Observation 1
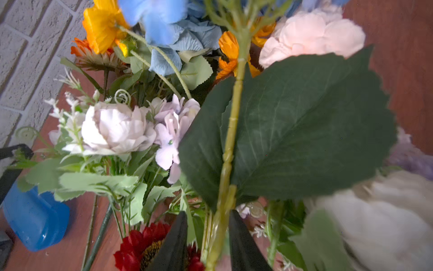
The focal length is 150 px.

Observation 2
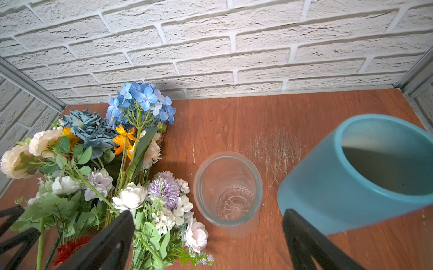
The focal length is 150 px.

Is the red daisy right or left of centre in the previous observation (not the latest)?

left

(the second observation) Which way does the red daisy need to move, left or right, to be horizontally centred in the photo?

right

